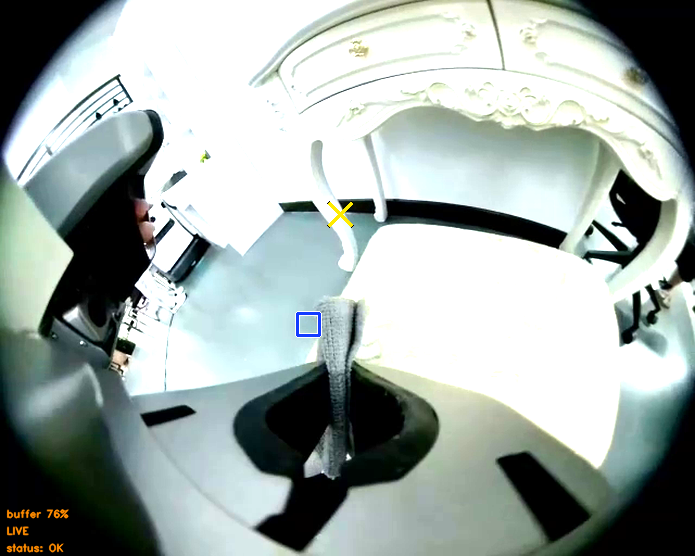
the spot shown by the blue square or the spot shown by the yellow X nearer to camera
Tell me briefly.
Closer: the spot shown by the yellow X
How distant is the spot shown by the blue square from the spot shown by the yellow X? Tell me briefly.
Just about 497 mm.
